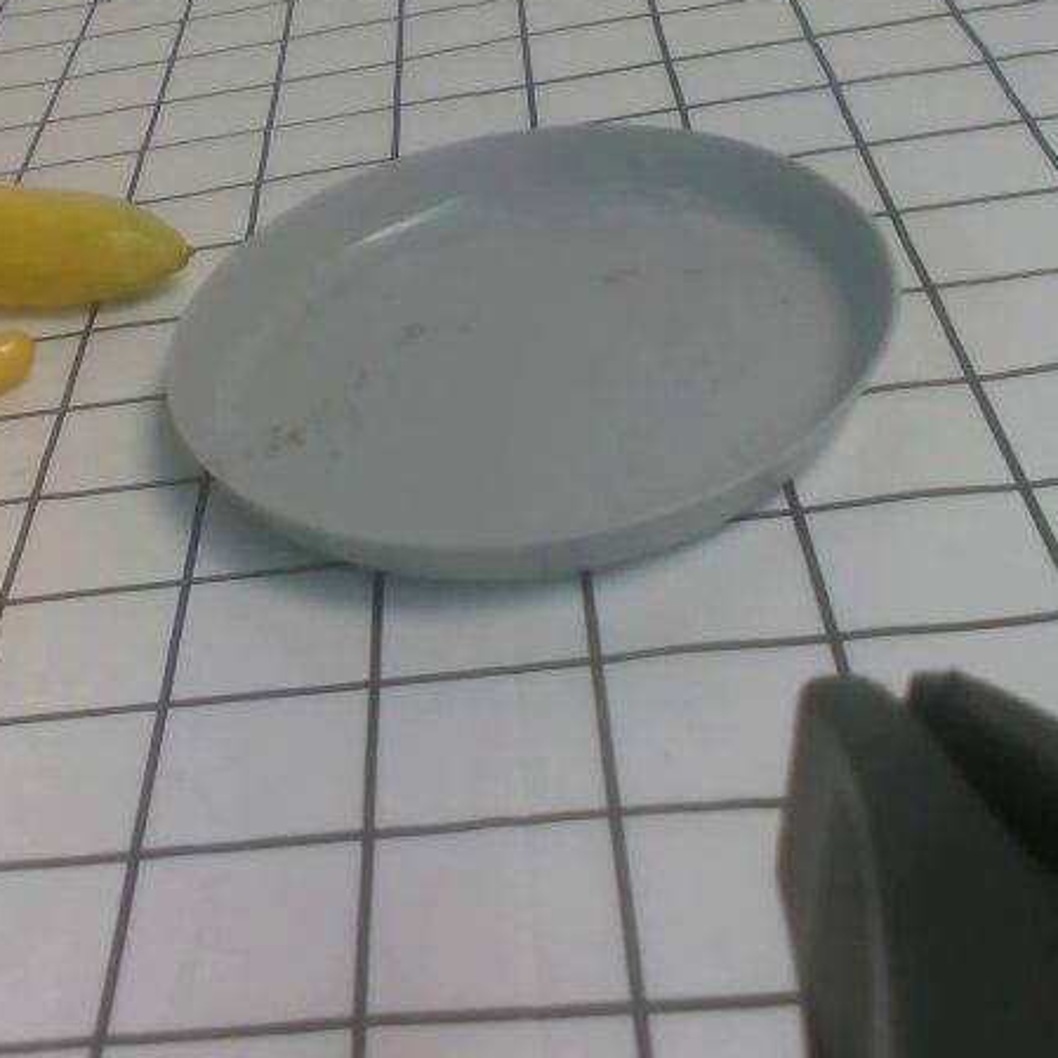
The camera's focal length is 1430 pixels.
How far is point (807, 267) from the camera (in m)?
0.39
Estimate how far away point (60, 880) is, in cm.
29.2
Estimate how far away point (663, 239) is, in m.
0.41
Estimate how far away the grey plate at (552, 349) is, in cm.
35.7
